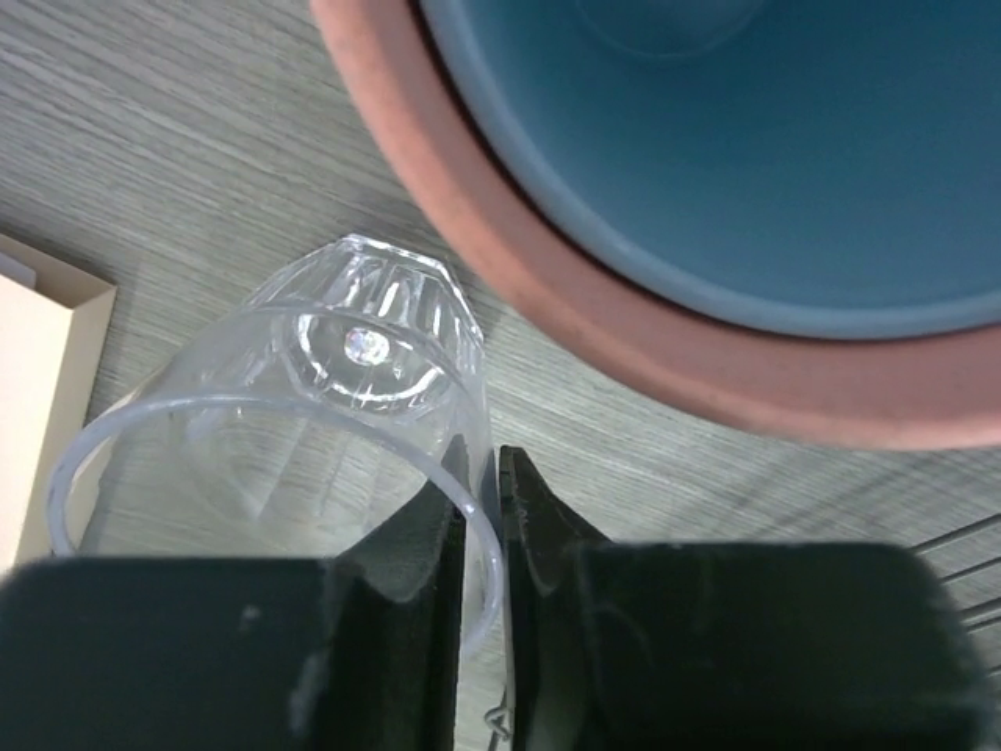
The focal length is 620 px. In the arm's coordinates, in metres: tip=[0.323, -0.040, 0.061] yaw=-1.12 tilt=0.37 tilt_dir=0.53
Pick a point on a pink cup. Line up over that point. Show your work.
Pink cup: at (657, 360)
Spot straight below the gripper: (494, 362)
Error right in the picture ≈ 0.017 m
Error up in the picture ≈ 0.066 m
Picture right, in the arm's axes = (cos(yaw), sin(yaw)) = (cos(-1.12), sin(-1.12)) = (0.436, -0.900)
Picture up, in the arm's axes = (-sin(yaw), cos(yaw)) = (0.900, 0.436)
Move = error right × picture right + error up × picture up = 0.017 × (0.436, -0.900) + 0.066 × (0.900, 0.436) = (0.067, 0.013) m
New position = tip + move = (0.323, -0.040) + (0.067, 0.013) = (0.390, -0.027) m
Length of the move = √(0.067² + 0.013²) = 0.068 m
Lined up before moving (within 0.02 m)? 0.068 ≥ 0.02, so no
